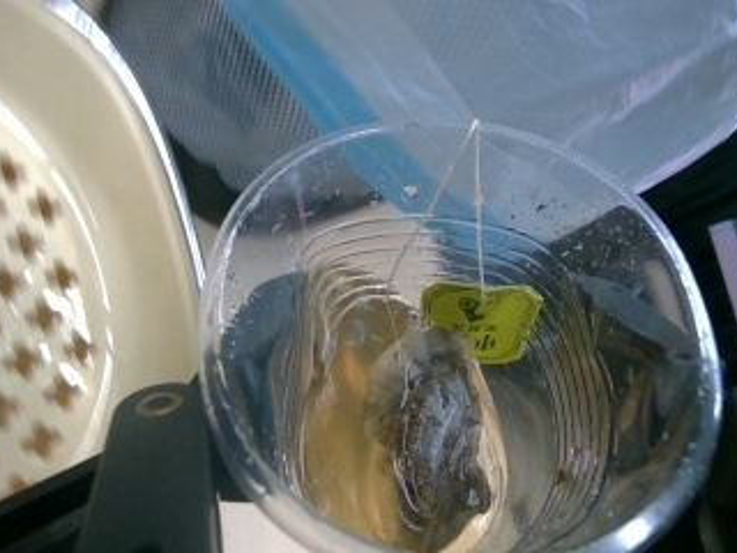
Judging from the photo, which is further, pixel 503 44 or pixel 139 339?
pixel 503 44

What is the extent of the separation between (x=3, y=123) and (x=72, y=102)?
1.7 centimetres

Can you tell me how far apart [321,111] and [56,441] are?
136mm

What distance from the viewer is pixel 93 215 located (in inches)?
5.33

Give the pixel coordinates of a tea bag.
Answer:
(427, 429)

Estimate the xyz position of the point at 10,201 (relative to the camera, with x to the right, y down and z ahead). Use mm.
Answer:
(-86, -18, 124)

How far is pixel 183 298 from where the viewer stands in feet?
0.42

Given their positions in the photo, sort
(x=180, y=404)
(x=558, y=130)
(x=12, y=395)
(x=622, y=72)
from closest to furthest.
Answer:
1. (x=180, y=404)
2. (x=12, y=395)
3. (x=622, y=72)
4. (x=558, y=130)

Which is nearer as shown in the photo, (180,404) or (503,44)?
(180,404)

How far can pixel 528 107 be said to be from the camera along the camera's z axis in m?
0.17

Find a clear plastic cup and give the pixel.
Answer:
[457, 346]

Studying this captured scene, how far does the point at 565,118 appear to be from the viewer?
0.568 feet

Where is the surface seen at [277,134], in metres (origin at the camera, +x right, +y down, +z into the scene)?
(-0.046, -0.072, 0.257)

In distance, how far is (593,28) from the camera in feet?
0.48

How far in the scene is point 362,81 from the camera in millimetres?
178

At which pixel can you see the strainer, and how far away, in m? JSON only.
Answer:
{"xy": [5, 263], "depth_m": 0.119}

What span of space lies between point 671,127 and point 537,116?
59mm

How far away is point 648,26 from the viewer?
14.4 centimetres

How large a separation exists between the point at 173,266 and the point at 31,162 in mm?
44

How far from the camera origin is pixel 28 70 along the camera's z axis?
0.12 m

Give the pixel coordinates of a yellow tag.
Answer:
(480, 319)
